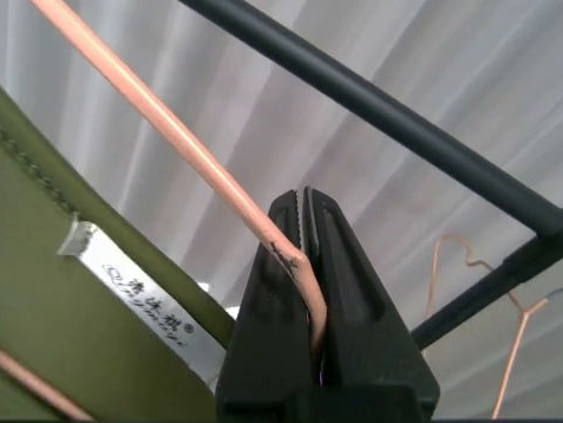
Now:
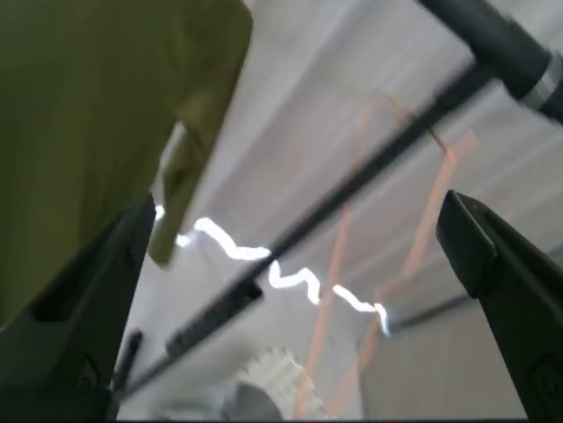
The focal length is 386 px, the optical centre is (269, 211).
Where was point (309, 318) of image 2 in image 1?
out of view
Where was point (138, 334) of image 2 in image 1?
out of view
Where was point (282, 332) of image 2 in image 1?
out of view
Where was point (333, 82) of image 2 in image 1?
[404, 205]
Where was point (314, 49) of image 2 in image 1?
[385, 176]
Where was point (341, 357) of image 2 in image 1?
out of view
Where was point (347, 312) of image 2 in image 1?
out of view
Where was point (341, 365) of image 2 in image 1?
out of view
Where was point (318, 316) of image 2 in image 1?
out of view
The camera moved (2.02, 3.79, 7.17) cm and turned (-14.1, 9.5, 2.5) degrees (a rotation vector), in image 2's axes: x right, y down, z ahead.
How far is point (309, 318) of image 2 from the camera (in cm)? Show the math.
Same point in image 1: out of view, so can't triangulate
Depth by eye ~ 153.1 cm
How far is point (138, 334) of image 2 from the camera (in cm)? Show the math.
Same point in image 1: out of view, so can't triangulate
Depth by eye ~ 110.0 cm
